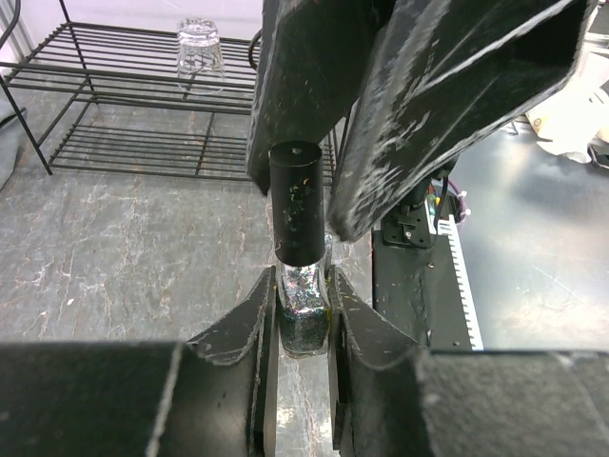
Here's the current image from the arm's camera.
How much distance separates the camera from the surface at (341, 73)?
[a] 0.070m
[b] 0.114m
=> [b]
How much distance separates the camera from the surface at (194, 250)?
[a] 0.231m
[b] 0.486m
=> [b]
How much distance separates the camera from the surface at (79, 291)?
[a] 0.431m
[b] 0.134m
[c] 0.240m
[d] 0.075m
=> [a]
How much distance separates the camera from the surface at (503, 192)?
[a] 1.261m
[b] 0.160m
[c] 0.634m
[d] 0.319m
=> [c]
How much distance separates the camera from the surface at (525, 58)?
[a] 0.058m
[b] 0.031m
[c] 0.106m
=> [c]
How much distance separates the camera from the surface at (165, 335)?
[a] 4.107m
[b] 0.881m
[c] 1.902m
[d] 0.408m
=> [d]
